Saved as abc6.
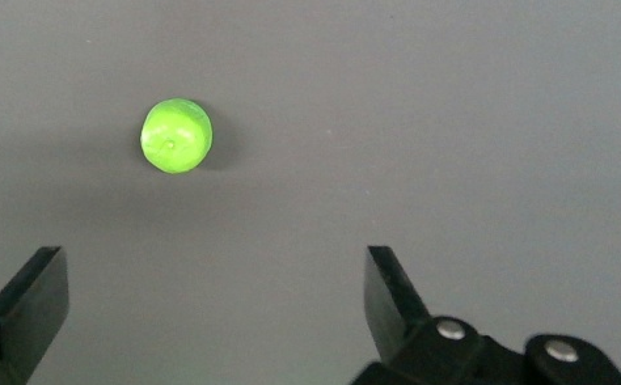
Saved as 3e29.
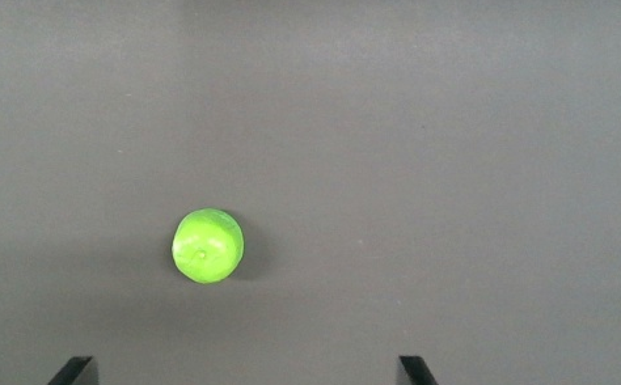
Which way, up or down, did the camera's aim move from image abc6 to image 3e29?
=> up
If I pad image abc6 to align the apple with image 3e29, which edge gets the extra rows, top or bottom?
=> top
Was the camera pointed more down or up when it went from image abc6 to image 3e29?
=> up
